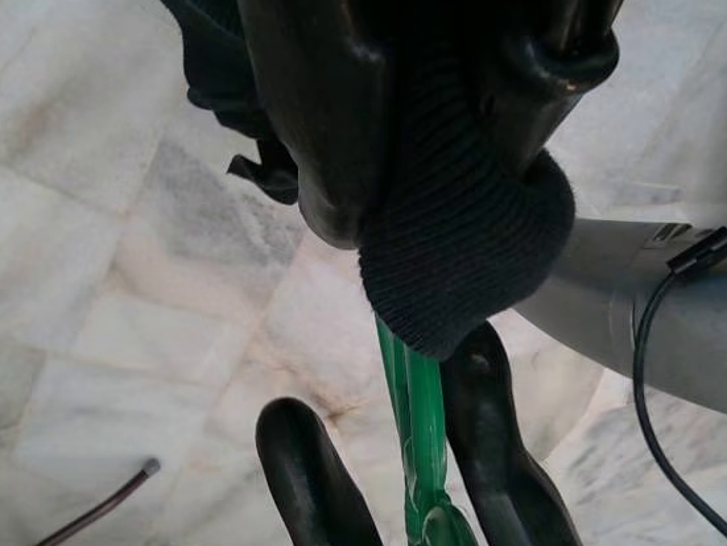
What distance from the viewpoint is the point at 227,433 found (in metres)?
0.973

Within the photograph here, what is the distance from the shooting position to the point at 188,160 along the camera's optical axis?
2.415 feet

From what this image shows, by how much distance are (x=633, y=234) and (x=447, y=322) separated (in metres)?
0.272

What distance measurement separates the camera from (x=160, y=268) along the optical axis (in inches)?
31.57

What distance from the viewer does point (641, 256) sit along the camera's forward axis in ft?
0.912

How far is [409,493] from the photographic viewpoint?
0.112 meters

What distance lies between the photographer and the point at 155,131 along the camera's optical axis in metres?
0.713

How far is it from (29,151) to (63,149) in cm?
4.3

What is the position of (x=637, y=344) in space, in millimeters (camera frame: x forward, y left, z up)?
(261, -139, -36)

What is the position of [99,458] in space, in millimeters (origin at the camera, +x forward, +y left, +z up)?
(948, 481, -338)

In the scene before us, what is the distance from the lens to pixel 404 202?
2.46 inches

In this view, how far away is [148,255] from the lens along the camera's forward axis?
78.9 centimetres

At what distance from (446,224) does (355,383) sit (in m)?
0.938

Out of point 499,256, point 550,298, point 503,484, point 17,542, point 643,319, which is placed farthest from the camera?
point 17,542

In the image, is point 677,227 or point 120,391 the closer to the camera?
point 677,227

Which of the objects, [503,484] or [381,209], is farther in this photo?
[503,484]

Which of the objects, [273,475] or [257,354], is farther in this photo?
[257,354]

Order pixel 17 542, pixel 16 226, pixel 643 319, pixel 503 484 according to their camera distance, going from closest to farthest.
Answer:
pixel 503 484
pixel 643 319
pixel 16 226
pixel 17 542

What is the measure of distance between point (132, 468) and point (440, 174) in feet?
3.548

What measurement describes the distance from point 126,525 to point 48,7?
0.926 metres

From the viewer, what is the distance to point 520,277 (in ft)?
0.212

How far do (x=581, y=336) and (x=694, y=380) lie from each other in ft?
0.232

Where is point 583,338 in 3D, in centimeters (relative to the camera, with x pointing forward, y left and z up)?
(31.0, -13.2, -3.9)
